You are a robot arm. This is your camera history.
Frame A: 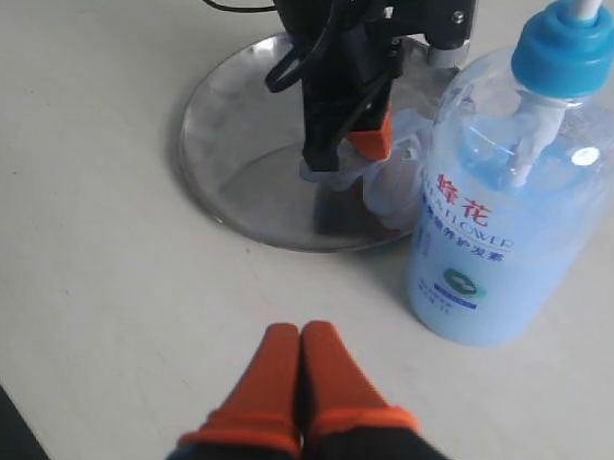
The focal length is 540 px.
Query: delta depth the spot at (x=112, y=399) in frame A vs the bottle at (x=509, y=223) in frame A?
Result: Around 0.117 m, I think.
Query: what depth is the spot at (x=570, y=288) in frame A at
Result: Depth: 0.381 m.
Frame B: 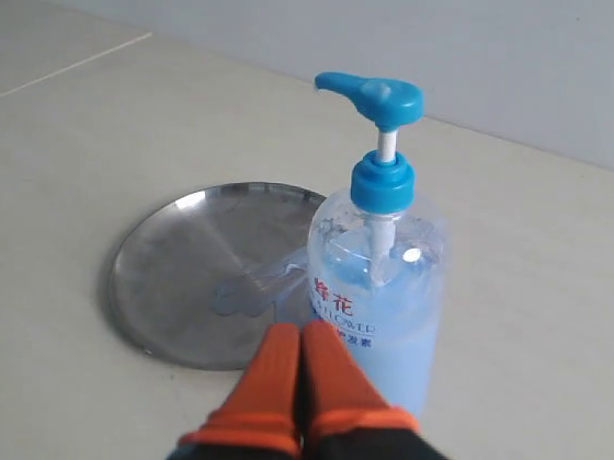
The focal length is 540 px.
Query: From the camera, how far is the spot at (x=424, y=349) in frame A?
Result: The depth is 0.365 m.
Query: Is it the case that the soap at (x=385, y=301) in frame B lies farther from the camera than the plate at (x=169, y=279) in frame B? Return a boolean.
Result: false
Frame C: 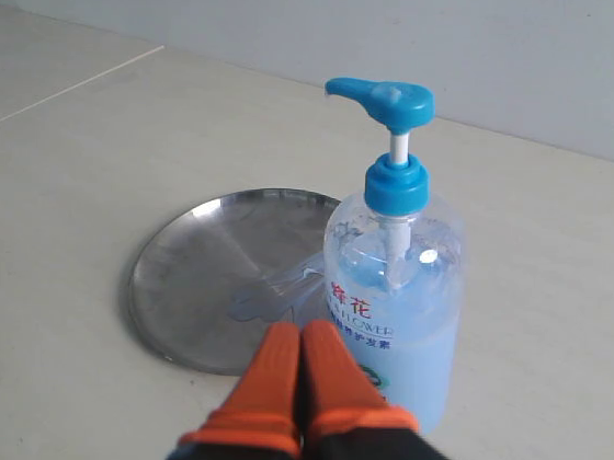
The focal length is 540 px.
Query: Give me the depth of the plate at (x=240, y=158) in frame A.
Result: Close to 0.464 m.
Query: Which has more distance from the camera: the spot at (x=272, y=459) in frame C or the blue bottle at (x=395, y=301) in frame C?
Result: The blue bottle at (x=395, y=301) in frame C is the more distant one.
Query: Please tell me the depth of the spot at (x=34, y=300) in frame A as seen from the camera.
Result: That's 0.405 m.
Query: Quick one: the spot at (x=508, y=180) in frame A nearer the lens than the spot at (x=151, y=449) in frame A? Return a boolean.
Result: true
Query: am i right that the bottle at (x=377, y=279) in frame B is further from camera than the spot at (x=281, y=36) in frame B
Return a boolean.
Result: false
